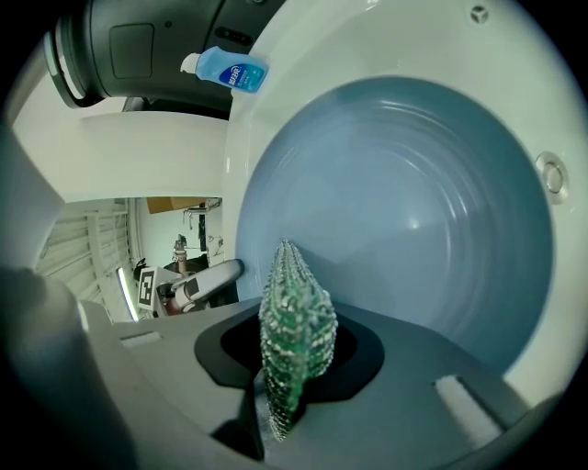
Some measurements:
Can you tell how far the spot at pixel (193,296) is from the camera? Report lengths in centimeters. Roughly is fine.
13
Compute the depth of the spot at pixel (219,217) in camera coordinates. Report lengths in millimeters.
652
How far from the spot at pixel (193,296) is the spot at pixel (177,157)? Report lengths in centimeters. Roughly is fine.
39
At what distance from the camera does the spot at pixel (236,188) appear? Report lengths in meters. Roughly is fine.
0.20
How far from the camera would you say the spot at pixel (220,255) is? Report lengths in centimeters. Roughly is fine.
68
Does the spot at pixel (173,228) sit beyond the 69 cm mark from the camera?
yes
